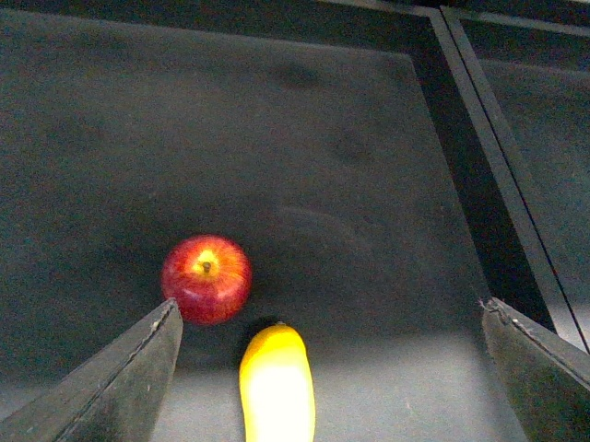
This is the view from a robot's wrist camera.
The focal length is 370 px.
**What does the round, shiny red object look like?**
A red fruit, perhaps an apple or plum

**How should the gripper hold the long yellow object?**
Grip it gently across its narrow width so it doesn't get squashed or slip.

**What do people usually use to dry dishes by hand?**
A dish towel

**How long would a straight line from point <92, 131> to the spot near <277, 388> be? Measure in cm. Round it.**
36 cm

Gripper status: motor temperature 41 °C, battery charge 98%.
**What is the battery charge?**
98%

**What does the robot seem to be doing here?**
Reaching for items in a dark drawer or tray

